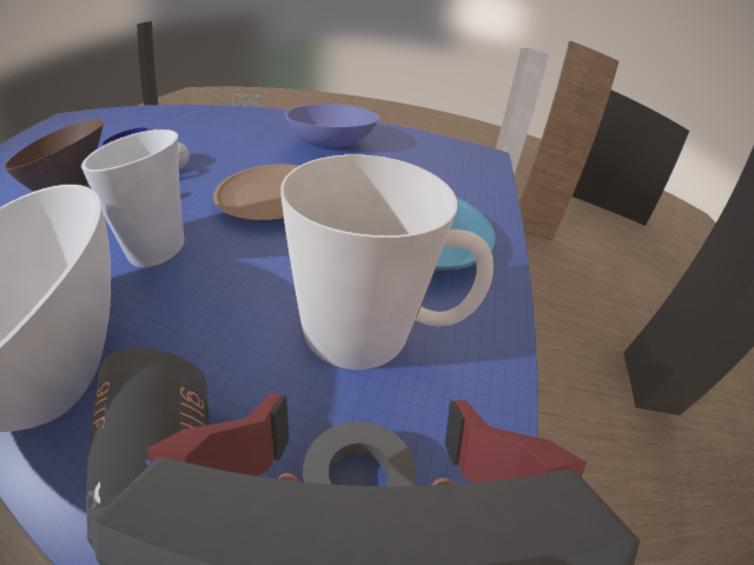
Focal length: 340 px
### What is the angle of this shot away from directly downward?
48°.

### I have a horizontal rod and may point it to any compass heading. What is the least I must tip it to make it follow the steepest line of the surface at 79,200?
85°.

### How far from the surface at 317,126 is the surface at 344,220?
28.5 cm.

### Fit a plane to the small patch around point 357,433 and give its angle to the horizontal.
0°.

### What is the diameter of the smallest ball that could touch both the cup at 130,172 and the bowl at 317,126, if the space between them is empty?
23.2 cm.

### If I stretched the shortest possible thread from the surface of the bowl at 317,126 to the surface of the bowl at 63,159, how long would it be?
28.9 cm.

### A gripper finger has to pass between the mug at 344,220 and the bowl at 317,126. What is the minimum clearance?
27.8 cm.

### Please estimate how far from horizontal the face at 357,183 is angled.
86°.

